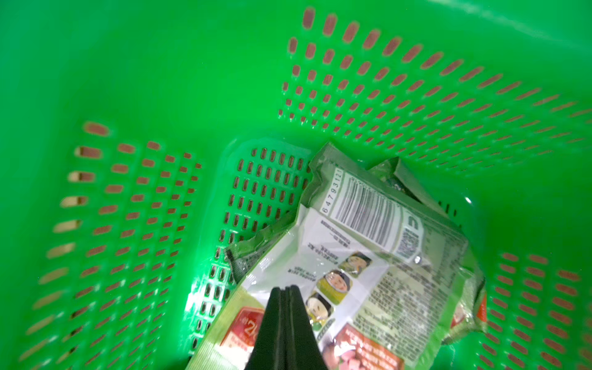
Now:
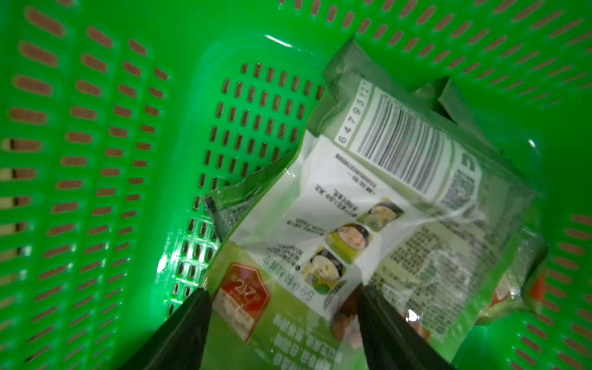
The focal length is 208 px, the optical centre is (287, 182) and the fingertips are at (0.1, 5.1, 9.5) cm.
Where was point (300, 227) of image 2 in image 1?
[297, 273]
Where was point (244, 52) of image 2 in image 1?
[254, 141]
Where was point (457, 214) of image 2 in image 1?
[409, 261]
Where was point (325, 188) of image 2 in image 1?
[315, 245]
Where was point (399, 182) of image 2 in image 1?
[365, 239]
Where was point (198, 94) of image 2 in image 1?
[223, 174]
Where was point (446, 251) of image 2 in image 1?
[407, 291]
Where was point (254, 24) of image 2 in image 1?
[264, 127]
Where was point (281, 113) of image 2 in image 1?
[281, 182]
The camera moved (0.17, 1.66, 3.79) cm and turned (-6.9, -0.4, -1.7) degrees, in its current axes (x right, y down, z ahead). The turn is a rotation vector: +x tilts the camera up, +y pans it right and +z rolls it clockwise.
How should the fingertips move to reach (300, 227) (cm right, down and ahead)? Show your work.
In image 1: (297, 273)
Lens distortion: small, but non-square pixels can throw off triangulation
Depth by eye ≈ 8.2 cm
Right of the camera ≈ 0.5 cm
Down from the camera ≈ 1.6 cm
Offset = (right, down, depth) − fingertips = (0.5, 1.6, 8.2) − (0.1, 5.1, 9.5) = (0.4, -3.5, -1.3) cm
Between the fingers? no
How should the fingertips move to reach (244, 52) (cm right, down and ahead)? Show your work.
In image 1: (254, 141)
Lens distortion: small
Without the rotation = (254, 141) rotated by (6.9, 0.4, 1.7) degrees = (256, 113)
Parallax in y = 113 − 52 = 61 px
Pixels from centre = 113 − 182 = -69 px
Depth = (focal length × move down − pixels from centre × move ahead) / parallax = (208 × 1.66 − (-69) × 3.79) / 61 = (345.28 − (-261.51)) / 61 = 606.79 / 61 = 9.9 cm
Right of the camera ≈ -2.0 cm
Down from the camera ≈ -5.8 cm
Offset = (right, down, depth) − fingertips = (-2.0, -5.8, 9.9) − (0.1, 5.1, 9.5) = (-2.1, -10.9, 0.4) cm
Between the fingers? no
